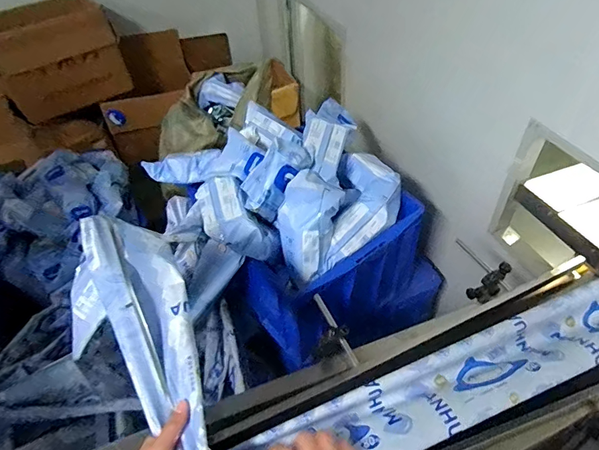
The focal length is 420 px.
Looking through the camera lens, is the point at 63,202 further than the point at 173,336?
Yes

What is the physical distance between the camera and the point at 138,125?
2.272 m

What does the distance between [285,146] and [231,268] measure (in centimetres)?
32.7

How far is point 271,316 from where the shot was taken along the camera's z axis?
45.78 inches

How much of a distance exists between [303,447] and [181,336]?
0.674 ft

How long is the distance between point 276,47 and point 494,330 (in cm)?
229.8

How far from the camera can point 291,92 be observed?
7.654 ft

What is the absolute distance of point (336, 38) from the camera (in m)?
2.545

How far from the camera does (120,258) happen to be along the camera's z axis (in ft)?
1.989

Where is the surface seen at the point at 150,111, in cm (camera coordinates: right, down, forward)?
(-77.3, -59.3, 225.0)

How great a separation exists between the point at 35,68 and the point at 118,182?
825 mm

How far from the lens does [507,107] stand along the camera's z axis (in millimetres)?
1602

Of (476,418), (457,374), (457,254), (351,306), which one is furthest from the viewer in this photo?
(457,254)

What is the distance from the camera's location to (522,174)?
101.4cm

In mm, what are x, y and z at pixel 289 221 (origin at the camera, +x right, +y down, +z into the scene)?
(-21, -9, 1016)

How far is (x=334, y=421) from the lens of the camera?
54.3 centimetres

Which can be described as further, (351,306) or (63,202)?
(63,202)

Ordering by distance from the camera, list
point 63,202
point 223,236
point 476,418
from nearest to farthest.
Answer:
point 476,418 < point 223,236 < point 63,202

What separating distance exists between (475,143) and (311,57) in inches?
51.72

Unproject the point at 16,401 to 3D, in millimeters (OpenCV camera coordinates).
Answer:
(-690, 432, 1081)

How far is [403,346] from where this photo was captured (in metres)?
0.697

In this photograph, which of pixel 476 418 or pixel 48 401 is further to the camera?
pixel 48 401

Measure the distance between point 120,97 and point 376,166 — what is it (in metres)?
1.611
